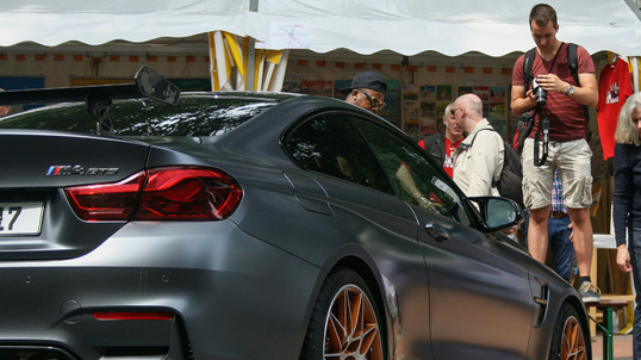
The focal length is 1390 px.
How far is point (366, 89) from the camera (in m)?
9.766
